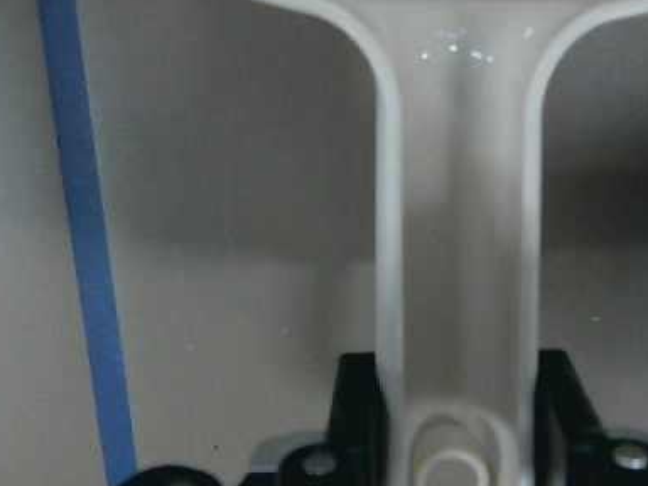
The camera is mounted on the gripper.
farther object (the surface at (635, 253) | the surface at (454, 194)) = The surface at (635, 253)
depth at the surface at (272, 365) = 23.2 cm
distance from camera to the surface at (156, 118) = 21.3 cm
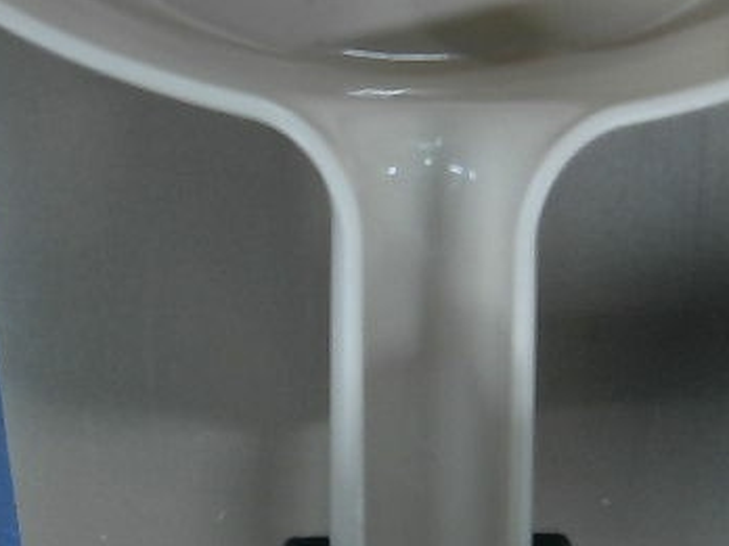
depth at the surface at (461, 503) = 14.8 cm
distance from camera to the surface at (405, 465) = 14.9 cm
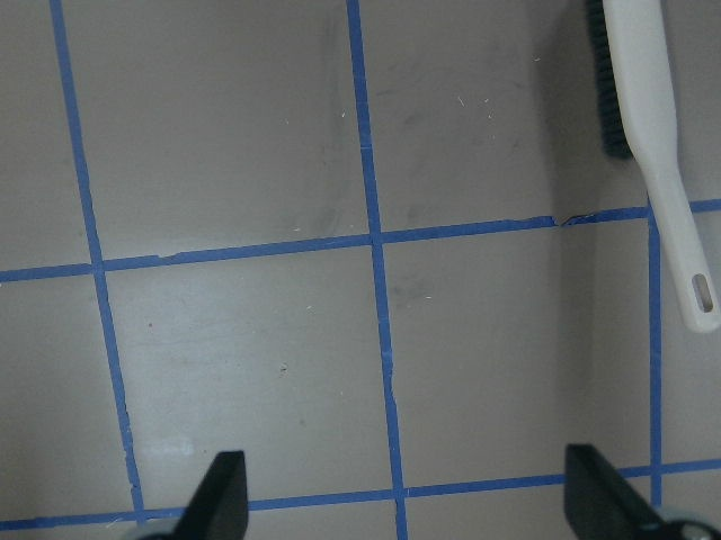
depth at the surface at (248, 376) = 47.2 cm
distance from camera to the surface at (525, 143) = 43.7 cm
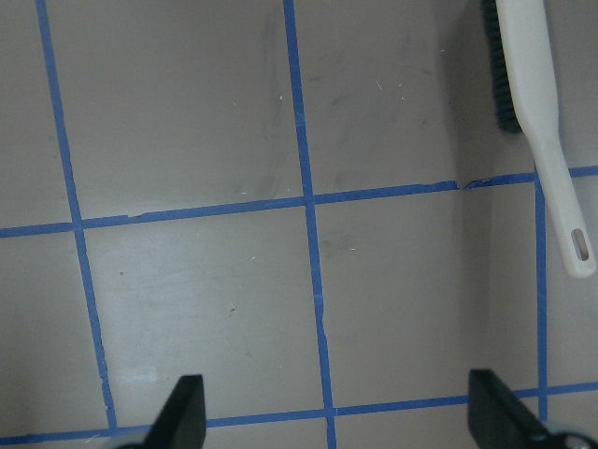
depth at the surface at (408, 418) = 48.8 cm
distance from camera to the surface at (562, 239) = 37.1 cm
